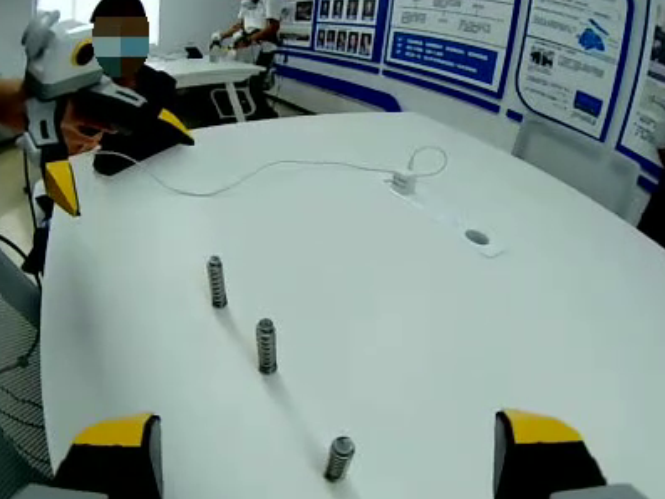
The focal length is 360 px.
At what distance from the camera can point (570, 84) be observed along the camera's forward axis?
1.55 meters

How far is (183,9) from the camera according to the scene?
3348 mm

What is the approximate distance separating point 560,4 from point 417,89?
4.451 ft

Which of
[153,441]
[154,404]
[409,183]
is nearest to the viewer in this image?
[153,441]

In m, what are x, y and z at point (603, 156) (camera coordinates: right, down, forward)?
(0.815, -0.281, 0.808)

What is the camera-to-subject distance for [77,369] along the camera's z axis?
0.25 metres

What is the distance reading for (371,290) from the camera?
0.39 meters

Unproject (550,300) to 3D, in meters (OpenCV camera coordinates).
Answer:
(0.294, 0.068, 0.410)

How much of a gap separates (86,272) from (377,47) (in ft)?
10.01

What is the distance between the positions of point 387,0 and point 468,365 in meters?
3.06

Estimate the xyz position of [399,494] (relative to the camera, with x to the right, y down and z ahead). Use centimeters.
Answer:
(4.9, 17.6, 20.7)

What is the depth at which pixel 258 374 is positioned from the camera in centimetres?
28.8

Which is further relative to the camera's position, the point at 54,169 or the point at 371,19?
the point at 371,19

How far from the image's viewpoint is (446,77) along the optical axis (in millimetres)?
2290

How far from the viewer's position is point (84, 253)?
1.276 feet

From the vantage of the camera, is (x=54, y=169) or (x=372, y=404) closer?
(x=54, y=169)

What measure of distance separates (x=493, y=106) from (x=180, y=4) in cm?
379.0

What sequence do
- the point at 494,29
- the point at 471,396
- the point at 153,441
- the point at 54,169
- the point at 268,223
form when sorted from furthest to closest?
the point at 494,29 > the point at 268,223 > the point at 471,396 > the point at 54,169 > the point at 153,441

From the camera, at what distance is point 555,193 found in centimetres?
76.3

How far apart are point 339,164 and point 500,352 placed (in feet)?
1.60

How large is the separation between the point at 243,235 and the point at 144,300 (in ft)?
0.54

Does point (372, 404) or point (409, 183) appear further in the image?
point (409, 183)

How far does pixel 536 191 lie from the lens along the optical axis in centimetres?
74.4
